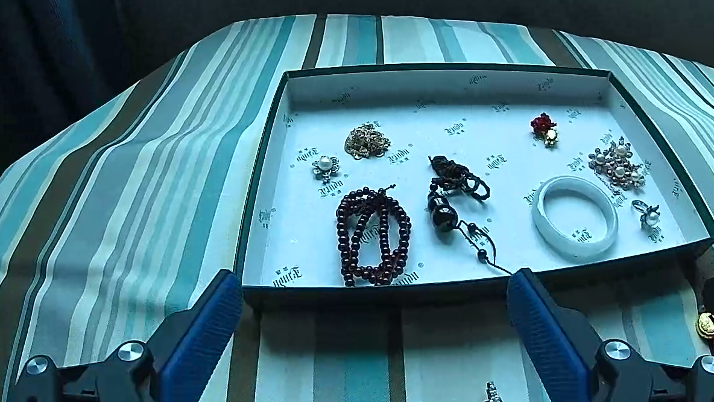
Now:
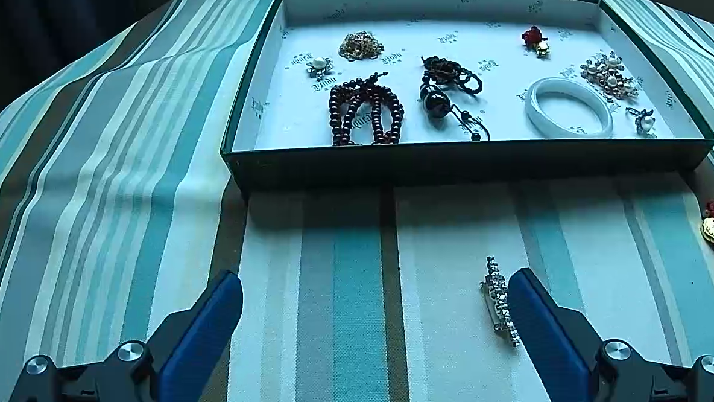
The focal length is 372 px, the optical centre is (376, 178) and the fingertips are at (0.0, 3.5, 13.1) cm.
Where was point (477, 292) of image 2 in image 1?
out of view
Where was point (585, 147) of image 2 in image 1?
[588, 270]
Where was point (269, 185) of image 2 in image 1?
[280, 304]
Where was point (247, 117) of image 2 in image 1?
[255, 233]
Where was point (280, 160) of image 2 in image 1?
[292, 293]
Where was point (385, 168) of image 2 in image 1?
[393, 299]
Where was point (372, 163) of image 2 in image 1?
[380, 296]
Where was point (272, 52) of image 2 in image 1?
[277, 147]
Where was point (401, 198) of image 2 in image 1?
[408, 322]
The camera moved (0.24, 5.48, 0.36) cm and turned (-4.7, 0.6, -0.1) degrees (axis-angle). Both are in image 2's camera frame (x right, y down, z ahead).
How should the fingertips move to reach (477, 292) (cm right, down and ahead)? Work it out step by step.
Match in image 1: out of view, so can't triangulate
Depth ≈ 17.1 cm
Right of the camera ≈ 5.0 cm
Down from the camera ≈ 5.6 cm
From the fingertips = (right, down, depth) - fingertips = (5.0, 5.6, 17.1) - (0.0, 3.5, 13.1) = (5.0, 2.1, 4.0) cm
If I closed now, would that point be between the fingertips? no
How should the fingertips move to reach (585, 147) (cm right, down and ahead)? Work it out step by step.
Match in image 1: (588, 270)
Lens distortion: too large to triangulate
Depth ≈ 18.5 cm
Right of the camera ≈ 11.8 cm
Down from the camera ≈ -1.7 cm
From the fingertips = (right, down, depth) - fingertips = (11.8, -1.7, 18.5) - (0.0, 3.5, 13.1) = (11.8, -5.2, 5.4) cm
If I closed now, would that point be between the fingertips? no
